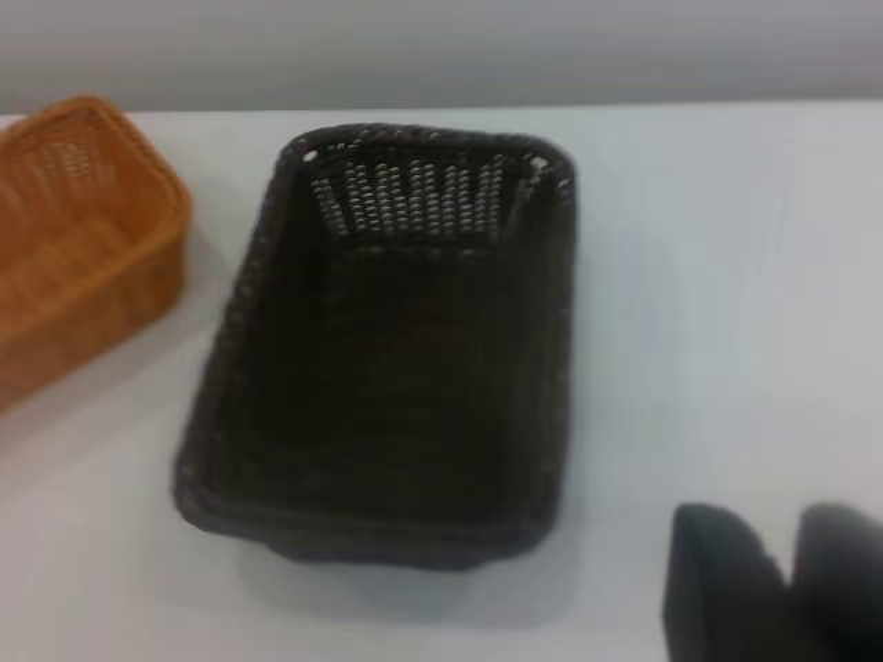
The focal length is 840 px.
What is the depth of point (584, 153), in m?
0.69
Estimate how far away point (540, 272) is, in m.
0.54
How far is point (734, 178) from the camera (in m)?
0.66
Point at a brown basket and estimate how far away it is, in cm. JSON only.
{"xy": [93, 203], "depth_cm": 66.0}
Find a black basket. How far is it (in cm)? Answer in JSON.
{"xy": [378, 421], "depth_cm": 54.5}
